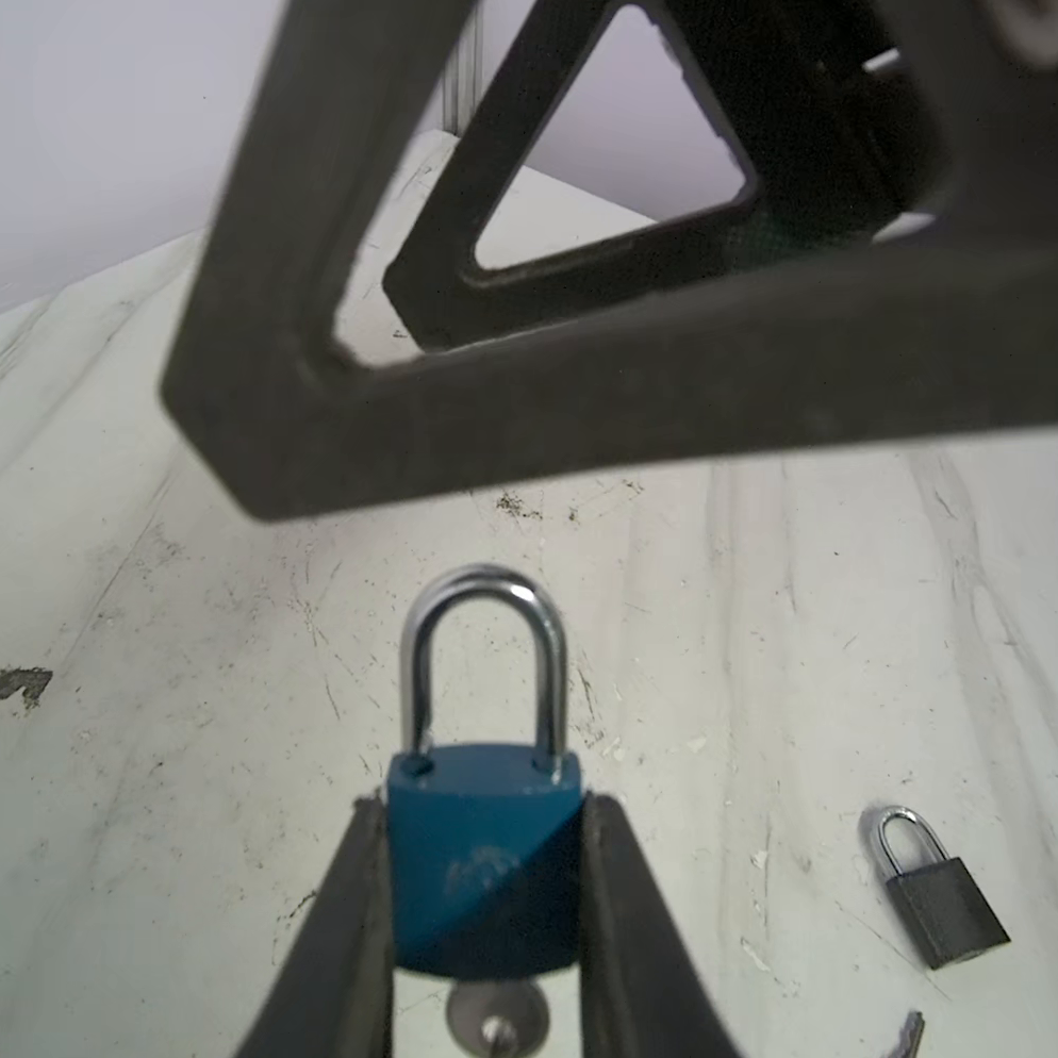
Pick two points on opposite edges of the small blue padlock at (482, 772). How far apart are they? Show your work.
True size ~ 2.4 cm
Opposite edges: (389, 772), (579, 772)
Apparent size = 579 - 389 = 190 px
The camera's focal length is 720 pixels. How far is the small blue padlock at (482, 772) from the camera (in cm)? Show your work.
Depth = focal length * true size / apparent size = 720 * 2.4 / 190 = 9.1 cm
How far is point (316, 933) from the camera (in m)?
0.070
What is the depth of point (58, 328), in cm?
50.6
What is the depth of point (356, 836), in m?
0.085
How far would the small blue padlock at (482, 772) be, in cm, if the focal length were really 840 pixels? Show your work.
Depth = focal length * true size / apparent size = 840 * 2.4 / 190 = 10.6 cm
